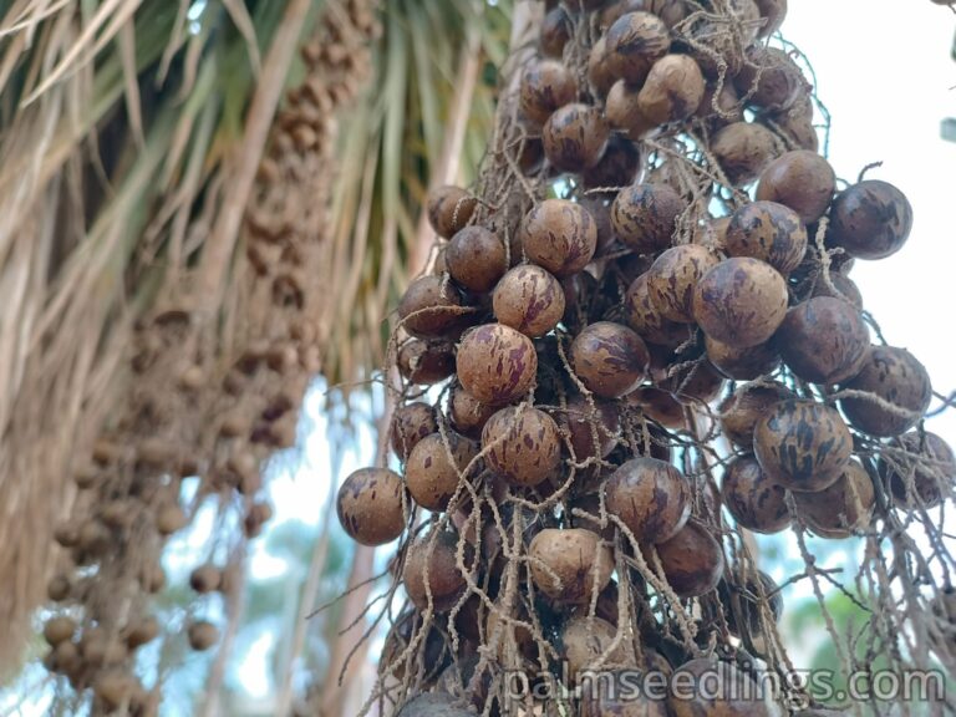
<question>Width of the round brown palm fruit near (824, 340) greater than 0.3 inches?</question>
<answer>Yep.</answer>
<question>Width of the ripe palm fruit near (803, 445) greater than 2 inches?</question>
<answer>Nope.</answer>
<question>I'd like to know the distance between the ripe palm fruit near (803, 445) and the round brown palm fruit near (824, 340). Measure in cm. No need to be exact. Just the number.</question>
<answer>2</answer>
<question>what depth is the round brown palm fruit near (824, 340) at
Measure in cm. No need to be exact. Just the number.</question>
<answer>28</answer>
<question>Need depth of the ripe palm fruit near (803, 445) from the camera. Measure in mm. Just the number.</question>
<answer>272</answer>
